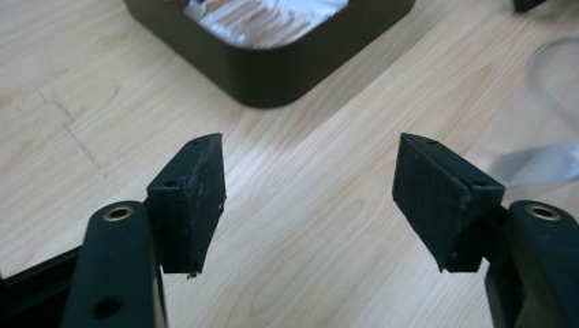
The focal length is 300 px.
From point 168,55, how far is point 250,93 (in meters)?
0.113

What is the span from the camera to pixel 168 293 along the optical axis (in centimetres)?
18.3

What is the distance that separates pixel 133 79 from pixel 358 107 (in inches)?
8.15

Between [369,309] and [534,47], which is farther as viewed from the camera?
[534,47]

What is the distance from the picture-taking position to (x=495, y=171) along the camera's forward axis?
22.2 centimetres

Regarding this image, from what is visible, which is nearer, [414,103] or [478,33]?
[414,103]

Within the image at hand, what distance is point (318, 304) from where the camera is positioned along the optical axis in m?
0.180

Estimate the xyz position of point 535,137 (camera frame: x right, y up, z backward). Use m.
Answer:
(0.199, 0.022, -0.238)

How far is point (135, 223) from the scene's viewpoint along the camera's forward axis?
0.068m

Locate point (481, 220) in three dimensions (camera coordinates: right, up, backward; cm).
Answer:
(4.8, -1.4, -7.4)

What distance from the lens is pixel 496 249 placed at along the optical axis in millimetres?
72

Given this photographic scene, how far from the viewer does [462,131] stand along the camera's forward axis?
0.241m

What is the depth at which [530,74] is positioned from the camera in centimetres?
27.3

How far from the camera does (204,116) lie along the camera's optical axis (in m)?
0.251

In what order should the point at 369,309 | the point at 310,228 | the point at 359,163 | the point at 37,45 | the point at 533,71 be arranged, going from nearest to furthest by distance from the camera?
1. the point at 369,309
2. the point at 310,228
3. the point at 359,163
4. the point at 533,71
5. the point at 37,45

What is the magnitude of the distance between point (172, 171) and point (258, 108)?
17.9cm

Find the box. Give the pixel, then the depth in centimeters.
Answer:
[273,75], 22.1 centimeters

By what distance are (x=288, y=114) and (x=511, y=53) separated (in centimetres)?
23.0
